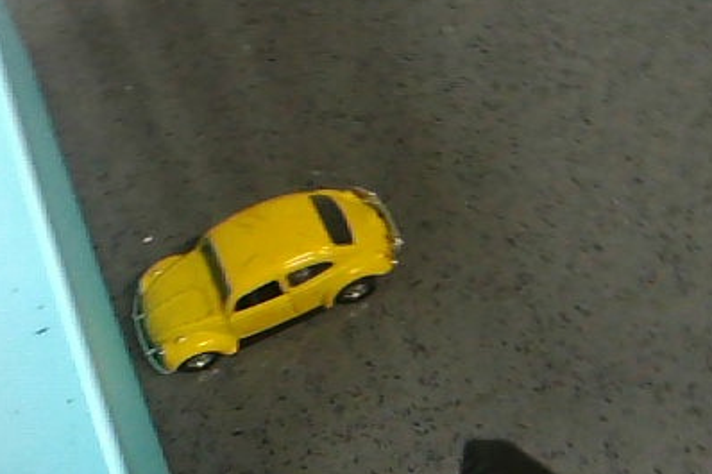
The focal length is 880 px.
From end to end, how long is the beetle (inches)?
4.5 inches
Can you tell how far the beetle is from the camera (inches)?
13.0 inches
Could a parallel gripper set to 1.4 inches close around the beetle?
no
